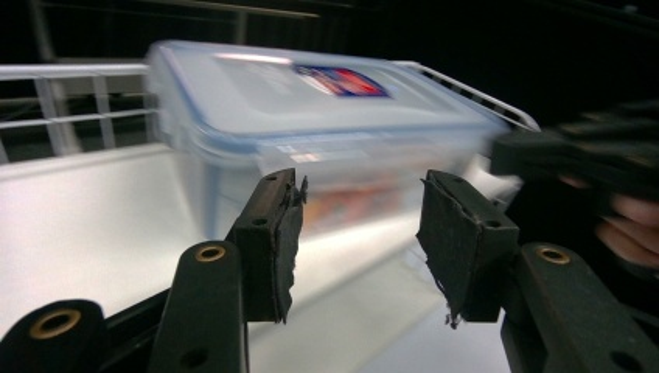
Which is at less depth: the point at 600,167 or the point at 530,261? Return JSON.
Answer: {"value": "point at 530,261"}
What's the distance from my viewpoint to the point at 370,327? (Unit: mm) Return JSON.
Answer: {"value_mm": 366}
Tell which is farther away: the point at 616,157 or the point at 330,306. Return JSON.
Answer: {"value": "point at 330,306"}
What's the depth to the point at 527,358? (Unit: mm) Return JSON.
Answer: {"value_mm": 63}
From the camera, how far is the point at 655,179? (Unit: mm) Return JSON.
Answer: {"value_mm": 169}
